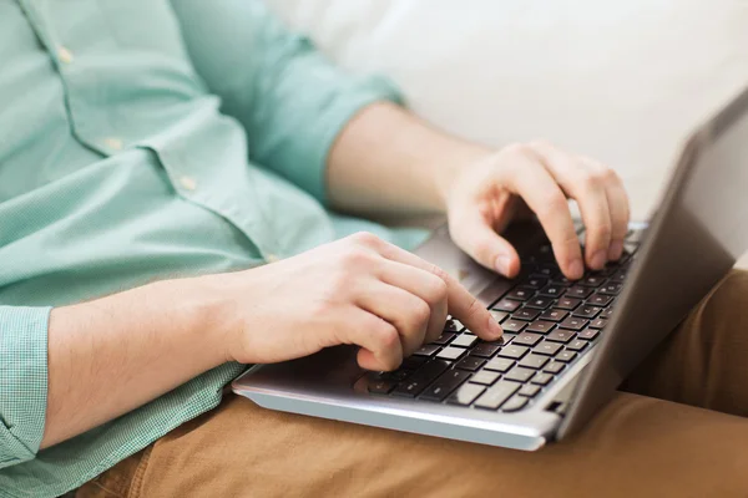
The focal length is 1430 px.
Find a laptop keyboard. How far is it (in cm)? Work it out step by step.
Pixel: (525, 340)
Edge pixels: (373, 392), (637, 248)
Size in the image = √((637 − 373)² + (392 − 248)²) = 301 px
Real size ≈ 21.0 cm
Depth = focal length × real size ÷ size in the image = 1430 × 21.0 ÷ 301 = 99.8 cm
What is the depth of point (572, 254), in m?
1.106
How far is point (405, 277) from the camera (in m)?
0.990
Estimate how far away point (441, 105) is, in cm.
139.5
